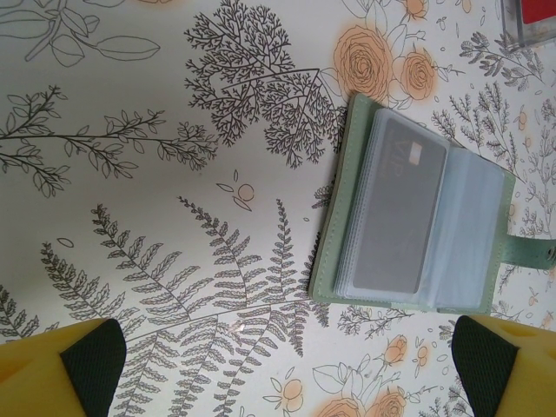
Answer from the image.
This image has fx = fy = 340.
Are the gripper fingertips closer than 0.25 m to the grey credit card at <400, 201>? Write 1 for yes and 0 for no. 1
